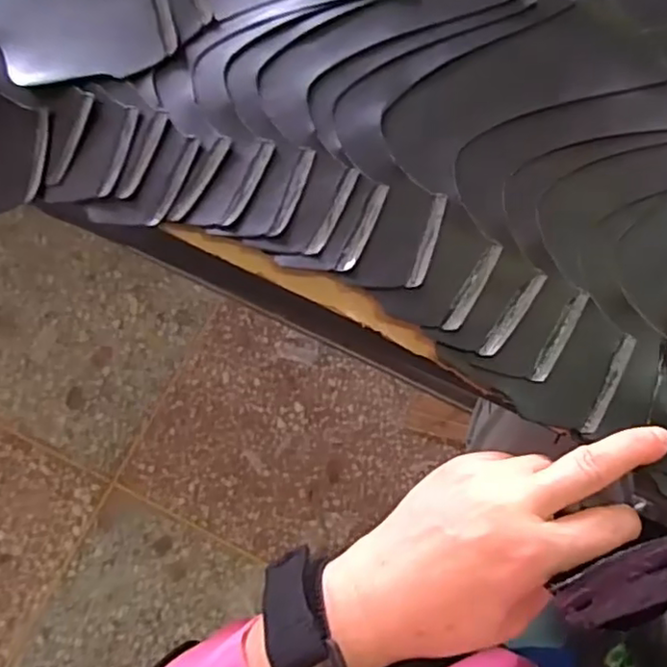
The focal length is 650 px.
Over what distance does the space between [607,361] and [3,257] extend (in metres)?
1.143

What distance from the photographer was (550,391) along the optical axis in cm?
27.2

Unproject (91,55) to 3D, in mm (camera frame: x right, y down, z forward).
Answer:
(-114, -138, 349)

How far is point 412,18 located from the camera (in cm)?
32.4

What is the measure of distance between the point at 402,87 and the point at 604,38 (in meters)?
0.104

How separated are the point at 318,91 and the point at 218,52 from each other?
5.6 cm

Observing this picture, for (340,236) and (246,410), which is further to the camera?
(246,410)

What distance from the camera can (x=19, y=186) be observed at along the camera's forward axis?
0.345 m

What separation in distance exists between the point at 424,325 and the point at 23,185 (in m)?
0.204

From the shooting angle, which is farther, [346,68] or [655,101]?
[346,68]

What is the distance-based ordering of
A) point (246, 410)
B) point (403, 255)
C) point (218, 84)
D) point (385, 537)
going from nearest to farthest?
1. point (385, 537)
2. point (403, 255)
3. point (218, 84)
4. point (246, 410)

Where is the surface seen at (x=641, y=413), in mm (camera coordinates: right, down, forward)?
(134, 35, 261)

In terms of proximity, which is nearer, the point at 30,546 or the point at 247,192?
the point at 247,192

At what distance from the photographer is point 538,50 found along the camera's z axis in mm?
306

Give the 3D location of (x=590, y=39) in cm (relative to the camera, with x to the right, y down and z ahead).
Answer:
(12.8, -14.7, 30.0)

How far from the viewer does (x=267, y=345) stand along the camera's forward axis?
109.1 centimetres

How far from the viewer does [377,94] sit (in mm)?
322

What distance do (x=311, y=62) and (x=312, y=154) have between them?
5.3 cm

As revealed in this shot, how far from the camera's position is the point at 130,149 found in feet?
1.105

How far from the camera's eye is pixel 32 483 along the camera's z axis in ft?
3.711

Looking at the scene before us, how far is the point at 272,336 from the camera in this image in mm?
1090

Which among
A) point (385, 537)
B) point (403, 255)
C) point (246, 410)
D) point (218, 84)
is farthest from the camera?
point (246, 410)

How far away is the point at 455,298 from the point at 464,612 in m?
0.130
